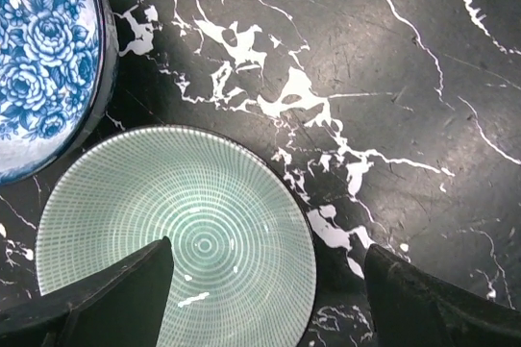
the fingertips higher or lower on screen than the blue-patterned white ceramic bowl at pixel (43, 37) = Lower
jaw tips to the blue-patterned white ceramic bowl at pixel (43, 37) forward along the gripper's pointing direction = 9.7 cm
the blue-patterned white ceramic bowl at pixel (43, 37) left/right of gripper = Left
